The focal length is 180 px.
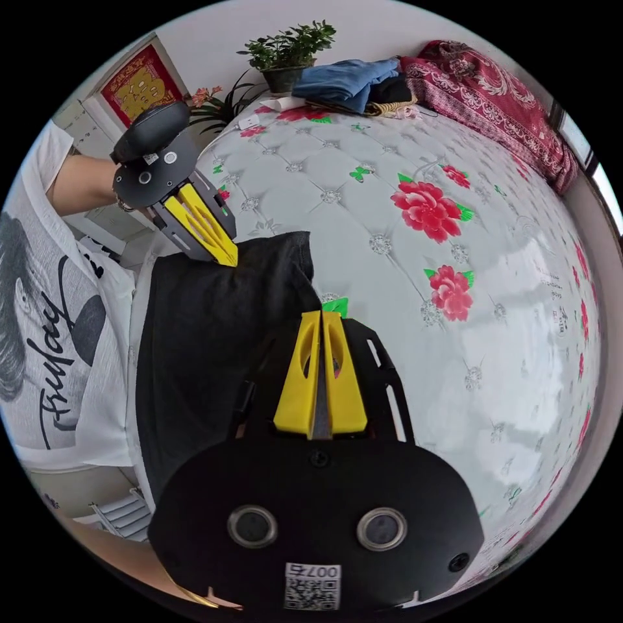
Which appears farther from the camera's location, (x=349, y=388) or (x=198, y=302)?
(x=198, y=302)

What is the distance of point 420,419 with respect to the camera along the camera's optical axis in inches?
6.40

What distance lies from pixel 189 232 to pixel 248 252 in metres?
0.075

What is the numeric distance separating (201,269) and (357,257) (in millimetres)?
194

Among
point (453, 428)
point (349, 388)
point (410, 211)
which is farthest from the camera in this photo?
point (410, 211)

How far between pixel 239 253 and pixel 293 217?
0.291 feet

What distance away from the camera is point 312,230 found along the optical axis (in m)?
0.215

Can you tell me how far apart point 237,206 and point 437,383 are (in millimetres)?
365

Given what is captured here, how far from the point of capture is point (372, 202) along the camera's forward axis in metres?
0.218

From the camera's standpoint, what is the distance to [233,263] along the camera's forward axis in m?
0.190

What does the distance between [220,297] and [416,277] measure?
231mm

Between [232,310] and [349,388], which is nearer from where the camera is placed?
[349,388]

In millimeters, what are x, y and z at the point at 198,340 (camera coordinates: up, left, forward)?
(-24, 133, 185)

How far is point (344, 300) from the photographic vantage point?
194 mm

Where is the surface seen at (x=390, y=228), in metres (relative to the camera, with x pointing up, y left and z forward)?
(0.119, -0.102, 0.208)

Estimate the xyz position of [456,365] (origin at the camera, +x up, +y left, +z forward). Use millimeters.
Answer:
(-53, -167, 169)

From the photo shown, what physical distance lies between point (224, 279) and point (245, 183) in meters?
0.198

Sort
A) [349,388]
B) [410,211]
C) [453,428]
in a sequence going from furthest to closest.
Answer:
[410,211] > [453,428] > [349,388]

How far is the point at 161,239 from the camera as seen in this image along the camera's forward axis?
23.9 centimetres

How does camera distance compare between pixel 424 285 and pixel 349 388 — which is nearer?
pixel 349 388

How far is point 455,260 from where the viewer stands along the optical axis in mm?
192

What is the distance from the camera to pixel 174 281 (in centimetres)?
19.9

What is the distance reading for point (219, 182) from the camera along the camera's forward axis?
0.848 ft
